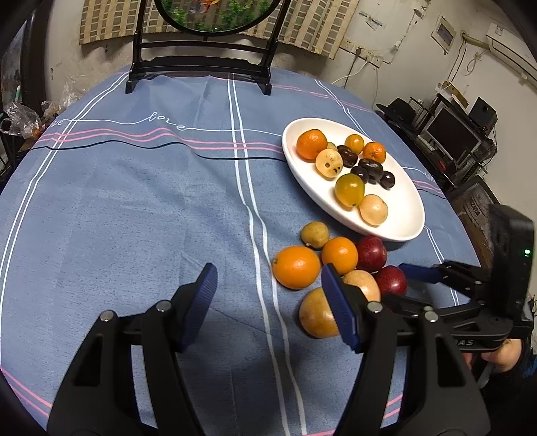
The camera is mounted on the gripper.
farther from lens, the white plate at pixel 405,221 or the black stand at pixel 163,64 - the black stand
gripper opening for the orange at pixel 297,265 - 37 mm
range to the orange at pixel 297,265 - 155 mm
